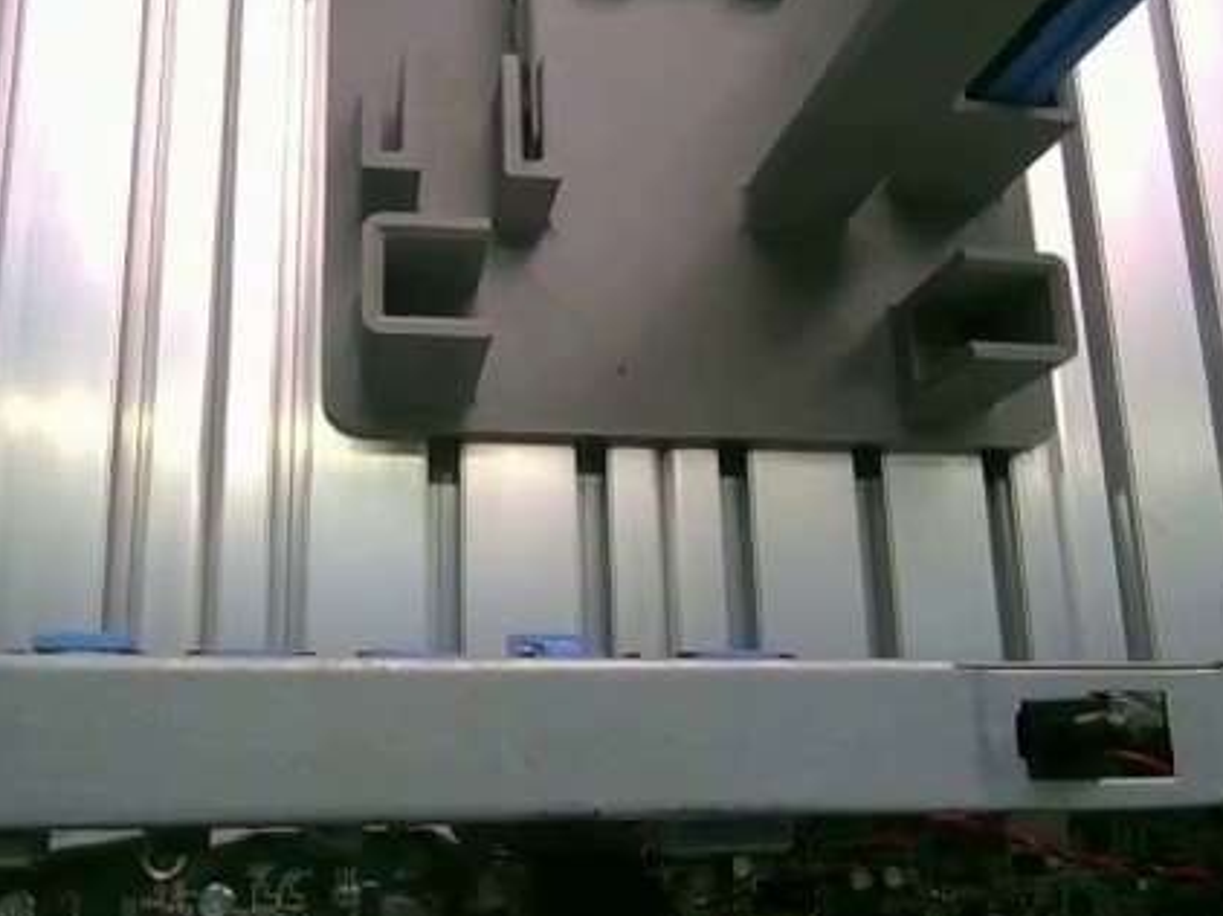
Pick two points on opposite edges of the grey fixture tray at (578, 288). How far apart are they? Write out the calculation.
Actual span: about 19.9 cm
Edges: (329, 135), (1042, 153)
Span in pixels = sqrt((1042 - 329)^2 + (153 - 135)^2) = 713 px
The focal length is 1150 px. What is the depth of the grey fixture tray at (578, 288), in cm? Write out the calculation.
Distance = focal length * actual span / span in pixels = 1150 * 19.9 / 713 = 32.1 cm
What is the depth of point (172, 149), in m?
0.309
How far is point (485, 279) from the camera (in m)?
0.309
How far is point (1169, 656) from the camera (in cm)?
32.6
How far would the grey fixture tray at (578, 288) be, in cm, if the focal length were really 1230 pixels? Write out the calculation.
Distance = focal length * actual span / span in pixels = 1230 * 19.9 / 713 = 34.3 cm
